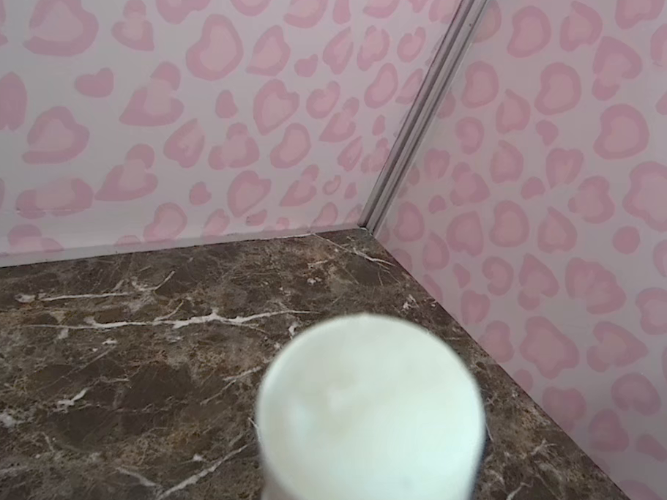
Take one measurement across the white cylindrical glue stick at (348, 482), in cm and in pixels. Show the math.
Real size ≈ 2.3 cm
Endpoints: (264, 482), (473, 482)
Size in the image = 473 - 264 = 209 px
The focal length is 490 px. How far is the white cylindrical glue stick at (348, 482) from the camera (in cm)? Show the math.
Depth = focal length * real size / size in the image = 490 * 2.3 / 209 = 5.4 cm
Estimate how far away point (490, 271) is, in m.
0.816
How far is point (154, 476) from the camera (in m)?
0.404
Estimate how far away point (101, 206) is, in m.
0.588
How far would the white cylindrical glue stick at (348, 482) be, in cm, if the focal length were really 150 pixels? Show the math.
Depth = focal length * real size / size in the image = 150 * 2.3 / 209 = 1.7 cm
